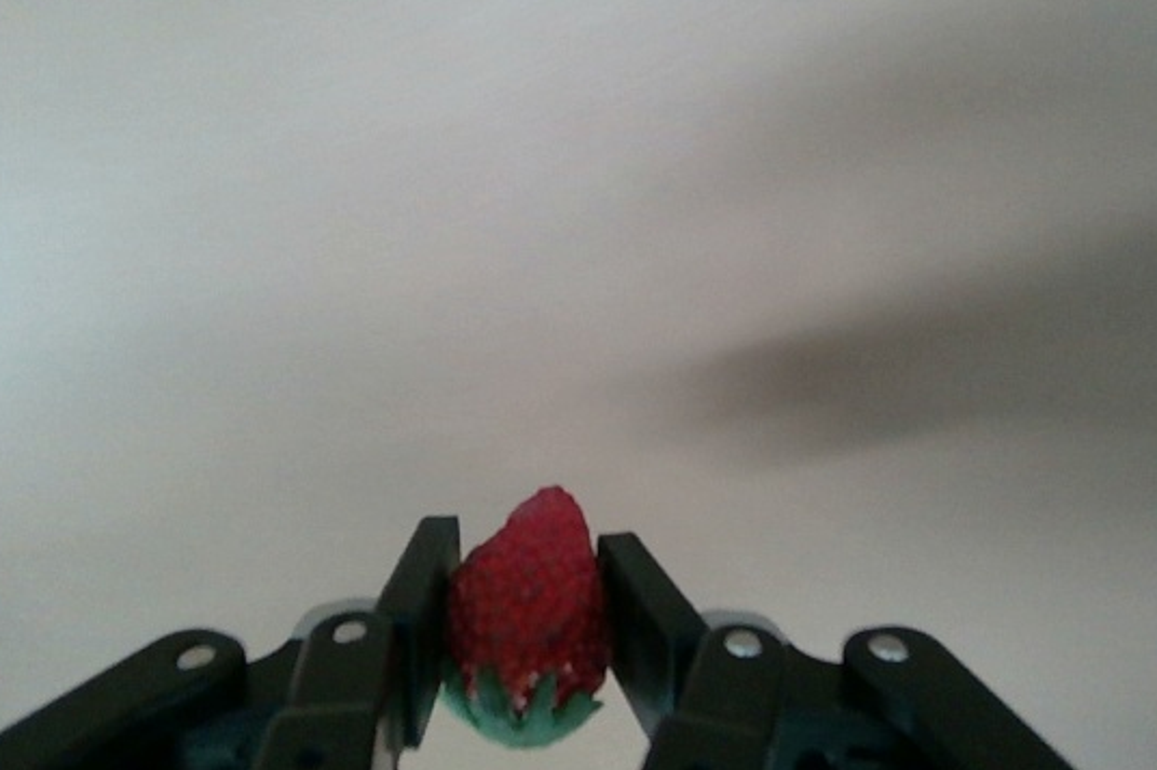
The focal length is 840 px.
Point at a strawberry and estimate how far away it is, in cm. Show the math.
Pixel: (525, 611)
Edges: (447, 616), (605, 616)
Size in the image = 605 - 447 = 158 px
True size: about 2.6 cm
Distance = focal length * true size / size in the image = 840 * 2.6 / 158 = 13.8 cm
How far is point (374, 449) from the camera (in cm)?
28.4
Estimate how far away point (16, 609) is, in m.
0.362
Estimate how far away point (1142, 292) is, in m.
0.207
